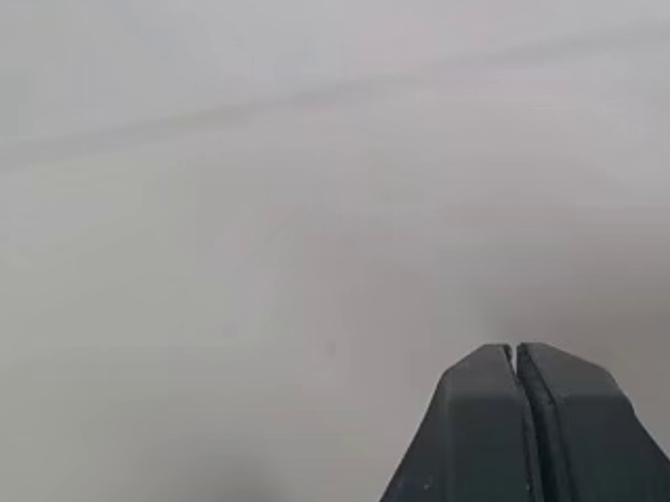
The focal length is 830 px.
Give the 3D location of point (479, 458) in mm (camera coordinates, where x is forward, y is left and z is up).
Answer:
(68, -12, -17)

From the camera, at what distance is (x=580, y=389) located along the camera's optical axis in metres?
0.07

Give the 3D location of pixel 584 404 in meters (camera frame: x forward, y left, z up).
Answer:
(0.073, -0.023, -0.014)

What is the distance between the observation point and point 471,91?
0.748ft

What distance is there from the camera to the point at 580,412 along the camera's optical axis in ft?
0.23

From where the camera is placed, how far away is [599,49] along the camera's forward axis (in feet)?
0.81

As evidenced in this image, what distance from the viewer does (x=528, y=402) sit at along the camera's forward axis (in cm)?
7.5

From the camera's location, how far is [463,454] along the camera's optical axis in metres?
0.07

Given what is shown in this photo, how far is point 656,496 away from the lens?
64 mm

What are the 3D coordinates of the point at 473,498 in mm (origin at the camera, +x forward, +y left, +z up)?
(64, -11, -20)

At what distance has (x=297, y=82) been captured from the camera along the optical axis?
0.22 m

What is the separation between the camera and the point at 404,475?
71 mm
